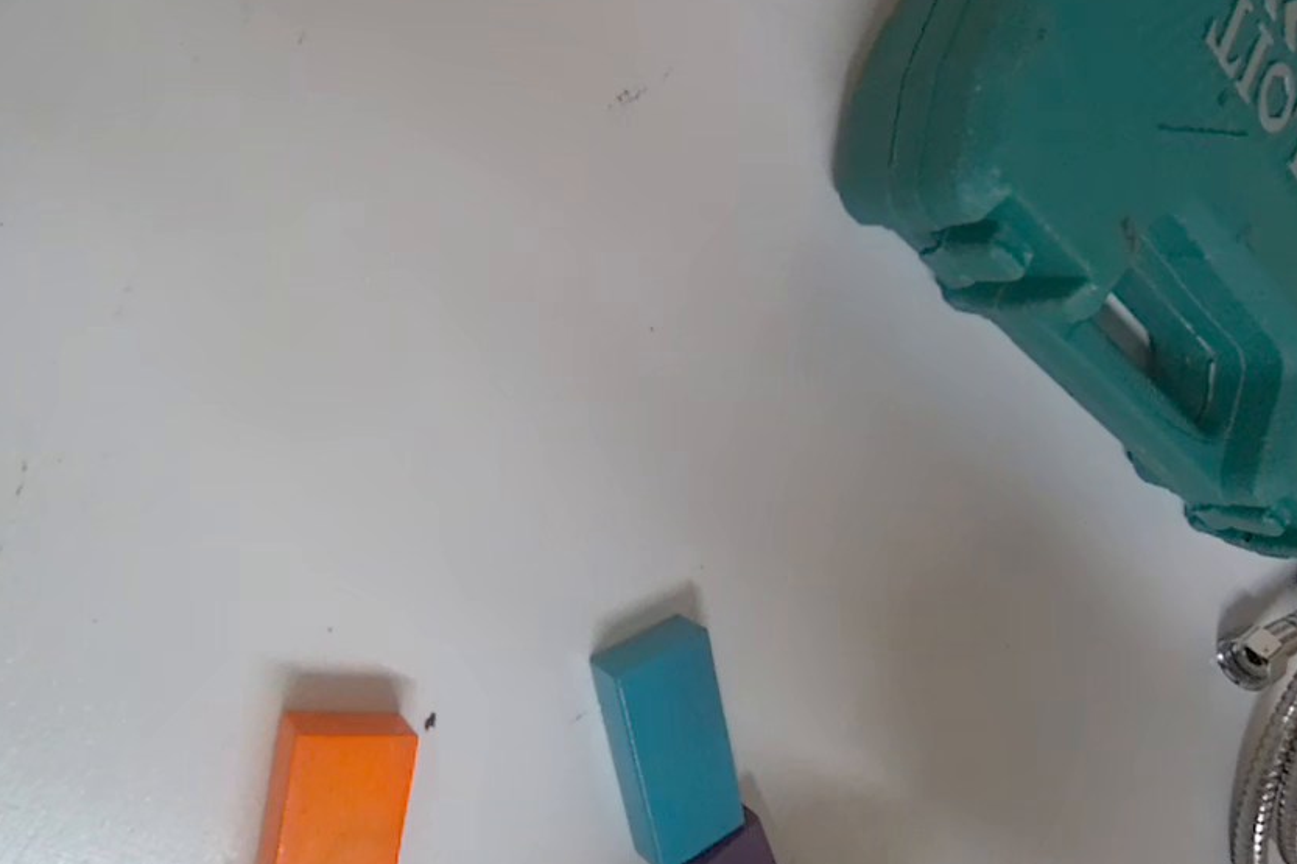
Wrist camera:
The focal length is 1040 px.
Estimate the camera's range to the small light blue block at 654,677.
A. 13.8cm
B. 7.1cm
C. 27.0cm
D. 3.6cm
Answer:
C
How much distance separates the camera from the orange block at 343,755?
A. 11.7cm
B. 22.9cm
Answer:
B
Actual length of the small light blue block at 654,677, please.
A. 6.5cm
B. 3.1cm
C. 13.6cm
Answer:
A
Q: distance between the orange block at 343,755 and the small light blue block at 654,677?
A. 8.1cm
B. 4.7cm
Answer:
A
